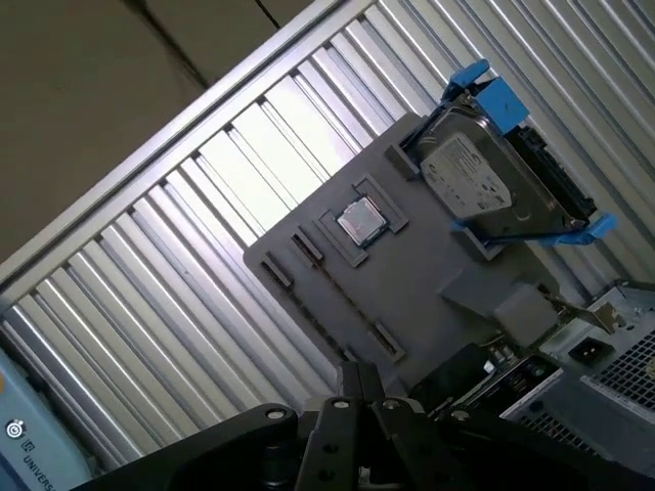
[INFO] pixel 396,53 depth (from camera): 37.0 centimeters
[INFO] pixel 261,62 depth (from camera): 36.7 centimeters
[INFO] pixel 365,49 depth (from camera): 37.0 centimeters
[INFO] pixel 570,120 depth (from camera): 37.1 centimeters
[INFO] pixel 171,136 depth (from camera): 36.8 centimeters
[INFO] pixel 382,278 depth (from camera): 36.6 centimeters
